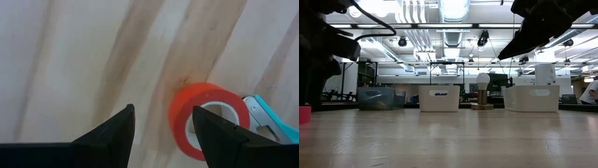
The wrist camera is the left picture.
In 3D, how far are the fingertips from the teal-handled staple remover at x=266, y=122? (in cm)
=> 9.4 centimetres
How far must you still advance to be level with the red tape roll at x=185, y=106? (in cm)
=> 0.6 centimetres
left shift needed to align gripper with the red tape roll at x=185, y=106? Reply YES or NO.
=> NO
